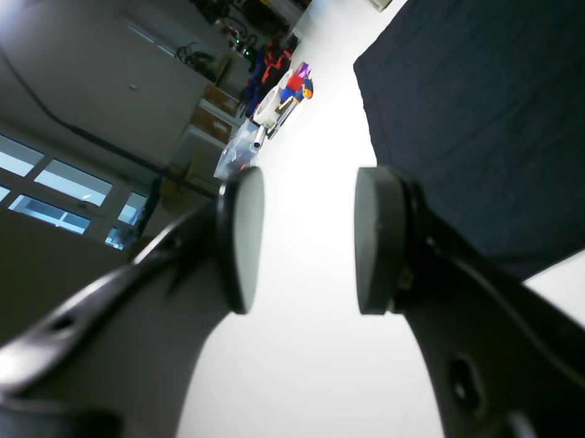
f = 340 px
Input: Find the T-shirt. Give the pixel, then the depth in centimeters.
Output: (537, 118), 22.3 cm
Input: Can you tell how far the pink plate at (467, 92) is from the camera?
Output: not in the image
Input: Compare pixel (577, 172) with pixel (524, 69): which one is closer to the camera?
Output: pixel (577, 172)
